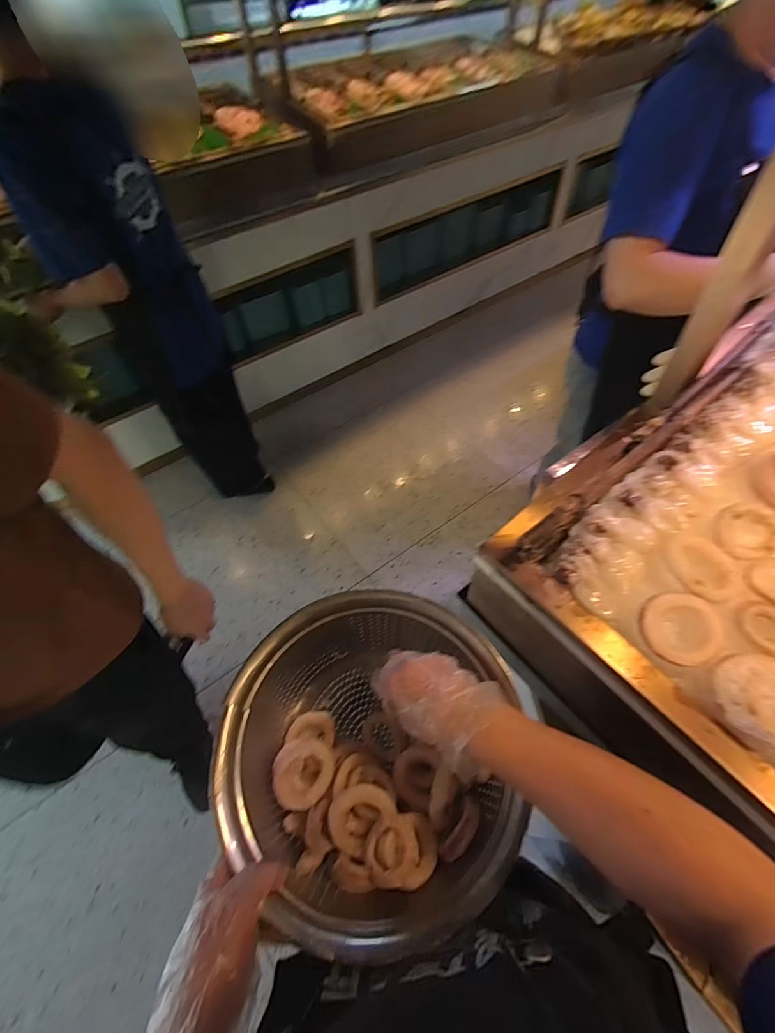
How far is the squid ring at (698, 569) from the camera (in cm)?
37.3
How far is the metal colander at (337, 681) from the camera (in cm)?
44.0
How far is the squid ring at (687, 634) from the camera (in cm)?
35.6
